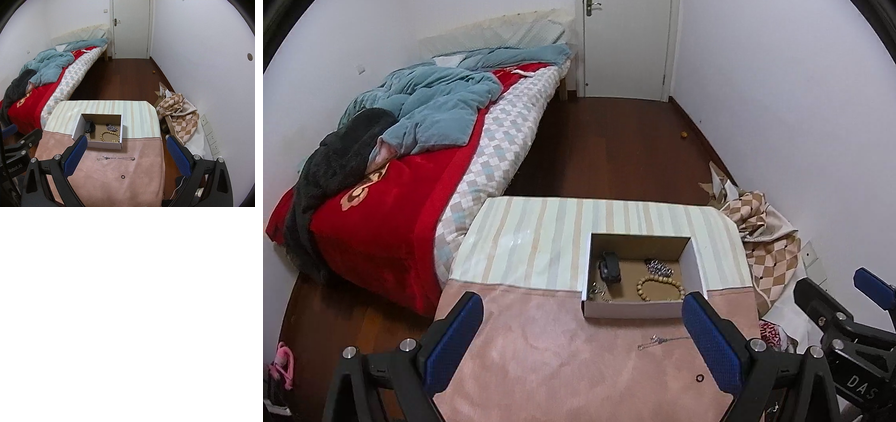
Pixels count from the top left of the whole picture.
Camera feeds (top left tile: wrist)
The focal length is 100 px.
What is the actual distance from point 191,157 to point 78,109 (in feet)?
1.720

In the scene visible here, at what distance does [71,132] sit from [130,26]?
224.5 centimetres

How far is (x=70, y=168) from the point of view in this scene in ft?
0.202

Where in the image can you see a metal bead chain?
(112,127)

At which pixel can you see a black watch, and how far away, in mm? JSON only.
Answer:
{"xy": [89, 126], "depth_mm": 354}

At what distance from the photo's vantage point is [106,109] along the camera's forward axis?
0.485m

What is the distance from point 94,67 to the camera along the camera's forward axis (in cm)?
184.7

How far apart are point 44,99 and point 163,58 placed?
5.426 ft

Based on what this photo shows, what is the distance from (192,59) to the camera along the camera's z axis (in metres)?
0.696

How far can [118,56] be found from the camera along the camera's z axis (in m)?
2.150

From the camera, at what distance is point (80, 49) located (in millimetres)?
1337

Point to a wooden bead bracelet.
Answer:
[110, 136]

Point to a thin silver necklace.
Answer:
(116, 158)

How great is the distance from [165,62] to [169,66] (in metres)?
0.171

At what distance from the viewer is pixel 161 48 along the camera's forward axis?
1420 millimetres

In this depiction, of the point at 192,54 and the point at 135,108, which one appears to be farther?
the point at 192,54

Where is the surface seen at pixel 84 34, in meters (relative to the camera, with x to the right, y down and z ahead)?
(-0.922, -1.602, 1.530)

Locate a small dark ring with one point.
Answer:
(122,176)

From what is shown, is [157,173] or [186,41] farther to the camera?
[186,41]

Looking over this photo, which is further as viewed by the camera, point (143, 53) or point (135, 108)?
point (143, 53)

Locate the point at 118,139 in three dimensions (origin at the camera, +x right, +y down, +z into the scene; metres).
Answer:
(-0.033, 0.123, 0.374)

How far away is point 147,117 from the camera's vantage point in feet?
1.459

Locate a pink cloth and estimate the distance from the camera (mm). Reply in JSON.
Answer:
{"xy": [103, 175], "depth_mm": 277}
